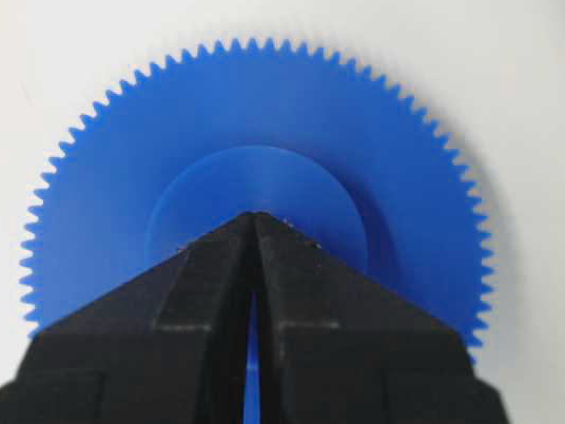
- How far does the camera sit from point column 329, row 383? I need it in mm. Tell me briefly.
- In camera coordinates, point column 329, row 383 has a depth of 70mm.
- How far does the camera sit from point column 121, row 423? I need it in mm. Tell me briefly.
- In camera coordinates, point column 121, row 423 has a depth of 62mm.
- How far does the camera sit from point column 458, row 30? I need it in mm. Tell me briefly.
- In camera coordinates, point column 458, row 30 has a depth of 188mm.
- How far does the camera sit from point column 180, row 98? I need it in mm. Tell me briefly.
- In camera coordinates, point column 180, row 98 has a depth of 171mm.
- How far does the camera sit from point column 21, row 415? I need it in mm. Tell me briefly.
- In camera coordinates, point column 21, row 415 has a depth of 63mm.
